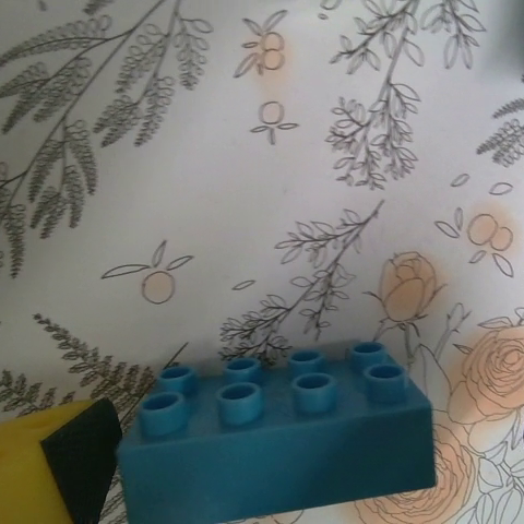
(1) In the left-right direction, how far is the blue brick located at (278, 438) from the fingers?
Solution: It comes to 0.9 cm left.
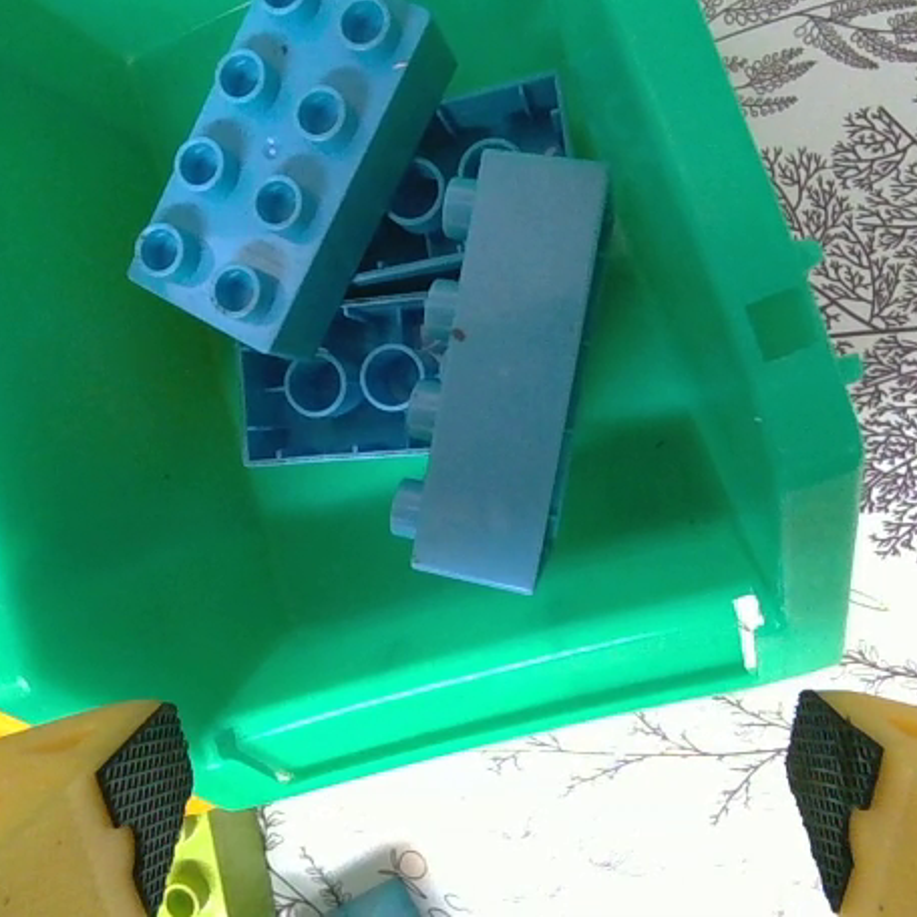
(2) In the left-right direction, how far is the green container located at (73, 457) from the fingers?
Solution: It comes to 6.7 cm left.
